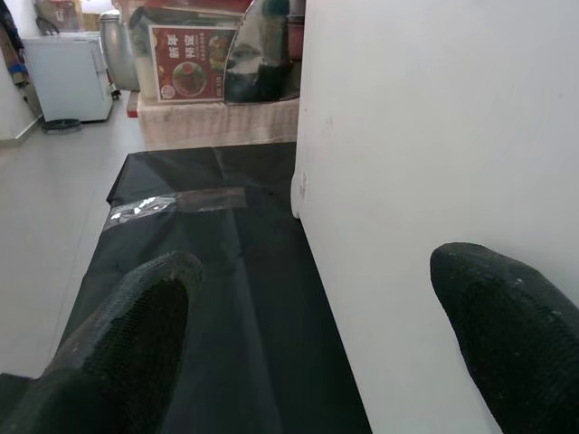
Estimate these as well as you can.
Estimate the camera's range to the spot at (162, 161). about 61.8 cm
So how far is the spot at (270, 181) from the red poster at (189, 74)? about 64.2 cm
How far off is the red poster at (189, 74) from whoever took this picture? about 102.9 cm
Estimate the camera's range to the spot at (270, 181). about 55.7 cm
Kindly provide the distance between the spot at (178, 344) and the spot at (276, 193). about 45.7 cm
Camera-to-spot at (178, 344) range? about 8.1 cm
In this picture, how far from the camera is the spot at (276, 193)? about 53.3 cm
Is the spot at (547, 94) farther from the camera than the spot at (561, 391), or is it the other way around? the spot at (547, 94)
